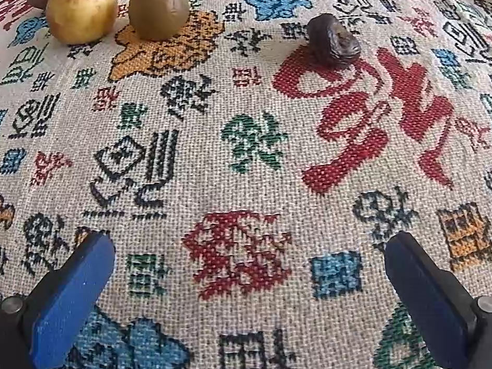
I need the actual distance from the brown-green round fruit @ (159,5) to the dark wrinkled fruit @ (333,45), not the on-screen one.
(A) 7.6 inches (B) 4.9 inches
B
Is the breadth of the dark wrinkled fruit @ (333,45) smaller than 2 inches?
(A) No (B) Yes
B
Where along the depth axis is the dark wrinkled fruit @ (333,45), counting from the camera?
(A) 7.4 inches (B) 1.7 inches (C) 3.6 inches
A
